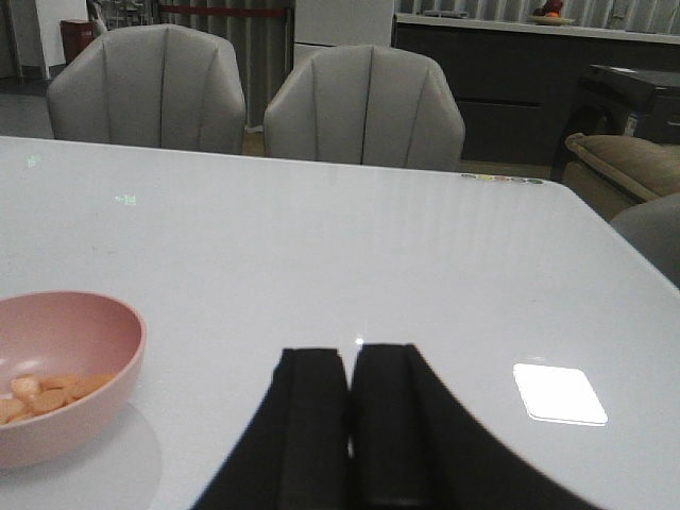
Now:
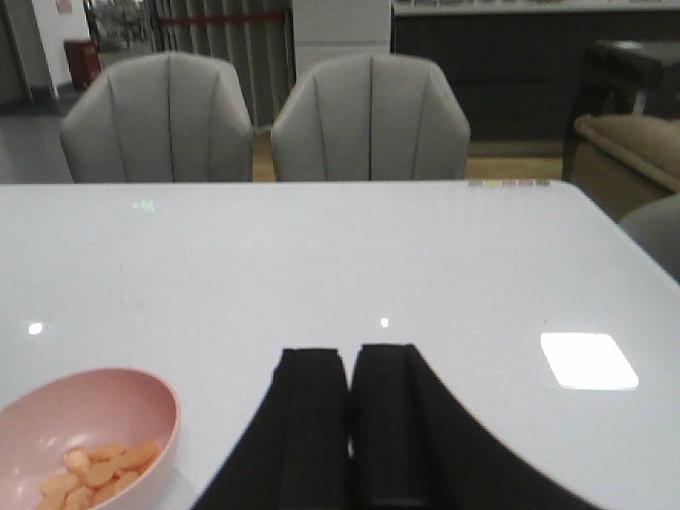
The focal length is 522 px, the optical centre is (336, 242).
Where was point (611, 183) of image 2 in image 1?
[598, 199]
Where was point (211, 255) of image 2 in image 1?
[193, 213]
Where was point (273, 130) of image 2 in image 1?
[267, 113]
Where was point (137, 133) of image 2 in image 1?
[127, 102]
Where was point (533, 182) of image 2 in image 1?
[525, 180]
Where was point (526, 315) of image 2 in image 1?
[514, 294]
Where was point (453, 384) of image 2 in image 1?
[436, 349]
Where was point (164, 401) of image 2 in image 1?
[129, 331]
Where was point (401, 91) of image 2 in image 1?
[399, 86]
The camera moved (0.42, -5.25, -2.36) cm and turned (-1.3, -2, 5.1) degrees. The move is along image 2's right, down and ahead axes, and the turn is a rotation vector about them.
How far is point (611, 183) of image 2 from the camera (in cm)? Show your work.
Match in image 1: (598, 199)
Lens distortion: small
Corrected for the turn = (598, 199) rotated by (1.3, 2, -5.1) degrees = (616, 162)
Parallax in y = 162 - 183 = -21 px
Pixels from centre = 162 - 242 = -80 px
Depth = (focal length * move down - pixels from centre * move ahead) / parallax = (522 * (-5.25) - (-80) * (-2.36)) / (-21) = (-2740.5 - 188.8) / (-21) = -2929.3 / (-21) = 139.5 cm
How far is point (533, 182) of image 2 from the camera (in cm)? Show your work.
Match in image 1: (525, 180)
Lens distortion: small
Corrected for the turn = (525, 180) rotated by (1.3, 2, -5.1) degrees = (540, 149)
Parallax in y = 149 - 182 = -33 px
Pixels from centre = 149 - 242 = -93 px
Depth = (focal length * move down - pixels from centre * move ahead) / parallax = (522 * (-5.25) - (-93) * (-2.36)) / (-33) = (-2740.5 - 219.48) / (-33) = -2959.98 / (-33) = 89.7 cm
